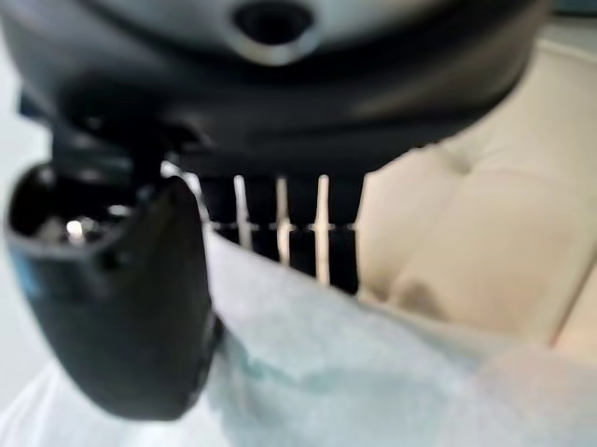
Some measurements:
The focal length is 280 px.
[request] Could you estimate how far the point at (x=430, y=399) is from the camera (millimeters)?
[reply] 110 millimeters
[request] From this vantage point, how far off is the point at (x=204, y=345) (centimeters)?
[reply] 9.4 centimeters
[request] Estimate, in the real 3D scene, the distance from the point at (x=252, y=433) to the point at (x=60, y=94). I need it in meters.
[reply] 0.125 meters
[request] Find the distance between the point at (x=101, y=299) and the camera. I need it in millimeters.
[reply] 59 millimeters
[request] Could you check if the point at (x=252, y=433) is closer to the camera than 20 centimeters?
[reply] yes
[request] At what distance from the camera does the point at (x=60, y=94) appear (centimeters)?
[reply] 4.9 centimeters
